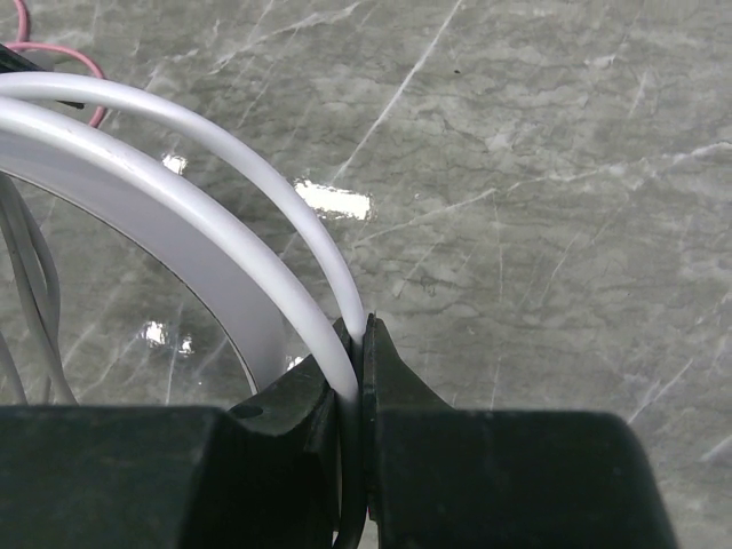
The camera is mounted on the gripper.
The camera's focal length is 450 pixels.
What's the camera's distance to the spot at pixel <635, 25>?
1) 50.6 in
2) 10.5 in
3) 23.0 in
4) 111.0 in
2) 10.5 in
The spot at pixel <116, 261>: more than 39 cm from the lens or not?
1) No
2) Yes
1) No
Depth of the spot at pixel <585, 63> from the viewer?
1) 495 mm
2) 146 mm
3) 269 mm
3) 269 mm
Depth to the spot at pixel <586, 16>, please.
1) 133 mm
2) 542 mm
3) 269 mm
3) 269 mm
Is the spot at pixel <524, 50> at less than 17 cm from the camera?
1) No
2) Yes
1) No
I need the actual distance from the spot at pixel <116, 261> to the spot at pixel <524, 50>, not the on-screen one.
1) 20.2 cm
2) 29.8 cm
2) 29.8 cm
